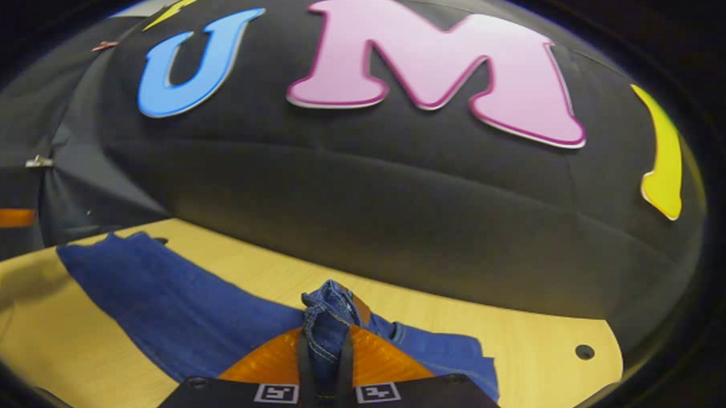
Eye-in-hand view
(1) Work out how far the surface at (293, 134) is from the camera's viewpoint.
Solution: 35.6 cm.
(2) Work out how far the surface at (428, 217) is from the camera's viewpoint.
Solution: 35.3 cm.
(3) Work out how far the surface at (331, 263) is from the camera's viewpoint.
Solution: 43.4 cm.
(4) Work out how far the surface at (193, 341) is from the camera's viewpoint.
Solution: 19.1 cm.
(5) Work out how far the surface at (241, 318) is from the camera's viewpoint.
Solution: 24.3 cm.
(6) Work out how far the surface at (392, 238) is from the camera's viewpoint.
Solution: 38.3 cm.
